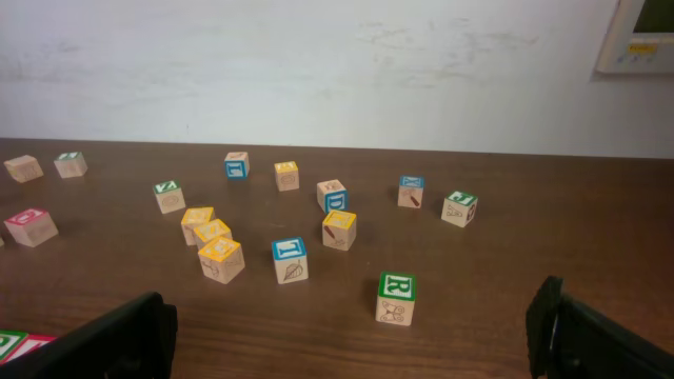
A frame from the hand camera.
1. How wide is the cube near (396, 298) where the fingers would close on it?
Around 29 millimetres
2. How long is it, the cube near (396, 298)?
Around 42 millimetres
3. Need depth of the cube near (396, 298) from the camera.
Around 279 millimetres
